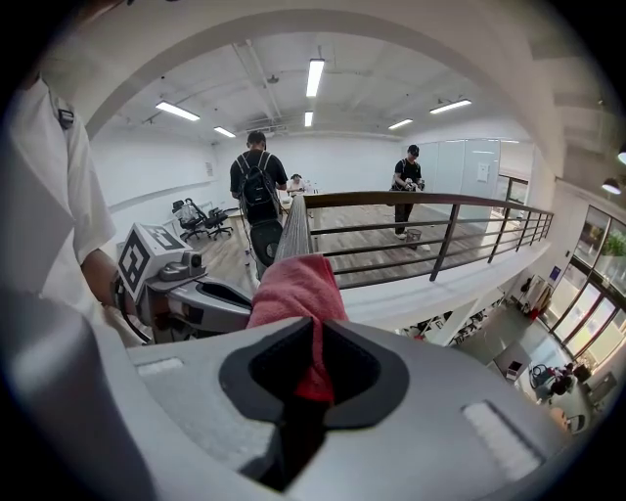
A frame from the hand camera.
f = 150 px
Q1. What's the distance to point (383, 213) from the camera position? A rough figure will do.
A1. 373 cm

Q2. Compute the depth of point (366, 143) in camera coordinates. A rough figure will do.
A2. 497 cm

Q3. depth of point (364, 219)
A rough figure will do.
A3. 330 cm

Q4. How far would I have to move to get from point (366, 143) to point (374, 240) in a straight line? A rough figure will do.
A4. 484 cm

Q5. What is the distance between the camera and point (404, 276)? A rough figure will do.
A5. 119 cm

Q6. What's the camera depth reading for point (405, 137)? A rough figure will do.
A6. 461 cm

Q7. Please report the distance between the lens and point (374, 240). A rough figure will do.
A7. 238 cm

